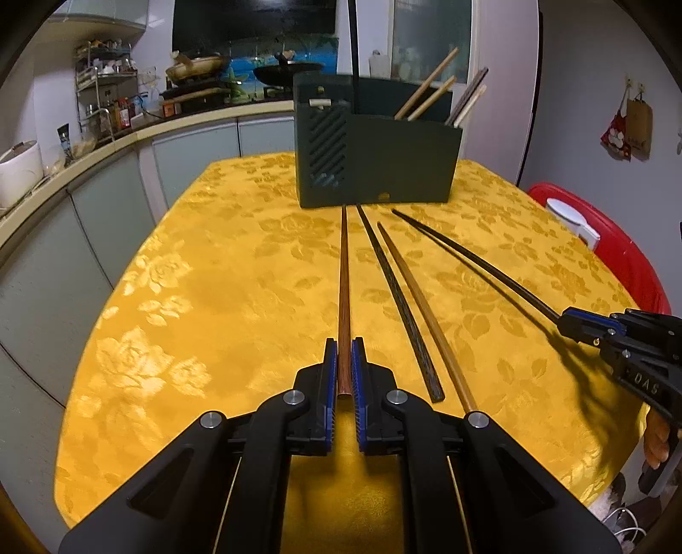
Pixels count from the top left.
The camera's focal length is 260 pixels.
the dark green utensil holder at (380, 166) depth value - 28.8 centimeters.
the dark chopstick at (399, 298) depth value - 19.3 centimeters.
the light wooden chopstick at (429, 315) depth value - 18.2 centimeters.
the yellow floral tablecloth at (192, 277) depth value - 20.9 centimeters.
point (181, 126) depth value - 71.7 centimeters.
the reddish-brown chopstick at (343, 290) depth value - 19.9 centimeters.
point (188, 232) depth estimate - 26.8 centimeters.
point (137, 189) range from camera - 76.5 centimeters.
